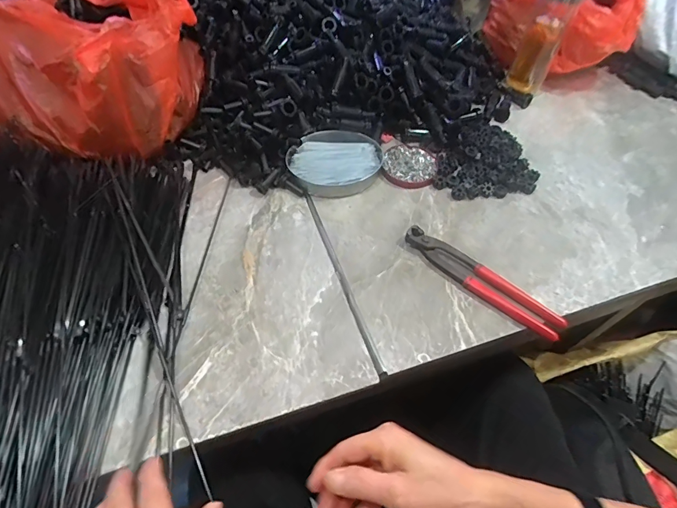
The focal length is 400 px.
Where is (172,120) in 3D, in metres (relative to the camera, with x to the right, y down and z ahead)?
(-0.223, -0.179, 0.541)

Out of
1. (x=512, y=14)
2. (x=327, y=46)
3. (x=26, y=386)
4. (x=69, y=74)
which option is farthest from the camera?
(x=512, y=14)

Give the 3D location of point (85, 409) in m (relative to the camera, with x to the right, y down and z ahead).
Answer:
(-0.227, 0.139, 0.362)

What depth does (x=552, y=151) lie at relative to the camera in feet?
2.06

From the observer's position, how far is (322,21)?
646mm

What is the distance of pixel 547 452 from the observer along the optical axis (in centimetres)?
54.1

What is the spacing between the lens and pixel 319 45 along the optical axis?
2.018 ft

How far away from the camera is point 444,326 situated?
1.462 ft

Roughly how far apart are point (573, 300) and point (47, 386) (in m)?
0.54

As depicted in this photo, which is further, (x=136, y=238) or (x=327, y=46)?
(x=327, y=46)

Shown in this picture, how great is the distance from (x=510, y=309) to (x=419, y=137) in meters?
0.30

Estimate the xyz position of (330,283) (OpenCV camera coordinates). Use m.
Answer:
(-0.010, 0.035, 0.471)

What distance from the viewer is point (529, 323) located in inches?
17.61

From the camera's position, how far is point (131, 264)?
43.1 centimetres

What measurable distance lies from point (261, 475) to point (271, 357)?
0.19 metres

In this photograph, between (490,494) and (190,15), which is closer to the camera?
(490,494)

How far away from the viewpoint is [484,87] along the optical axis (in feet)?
2.26

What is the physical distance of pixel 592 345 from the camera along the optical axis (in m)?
0.69

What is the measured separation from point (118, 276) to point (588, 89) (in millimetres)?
828

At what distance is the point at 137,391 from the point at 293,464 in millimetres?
328

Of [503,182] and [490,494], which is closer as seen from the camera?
[490,494]

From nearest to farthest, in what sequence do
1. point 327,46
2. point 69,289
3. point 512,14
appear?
point 69,289, point 327,46, point 512,14
